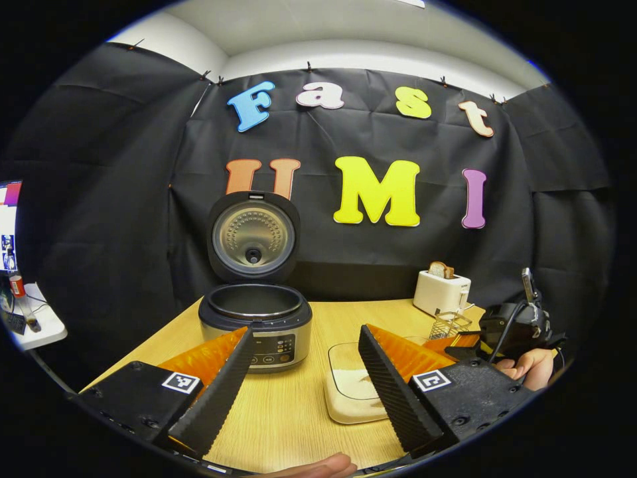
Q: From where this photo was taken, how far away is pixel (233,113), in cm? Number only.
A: 79.4
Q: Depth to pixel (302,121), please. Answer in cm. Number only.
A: 77.1
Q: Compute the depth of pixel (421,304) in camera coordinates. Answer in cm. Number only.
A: 67.8
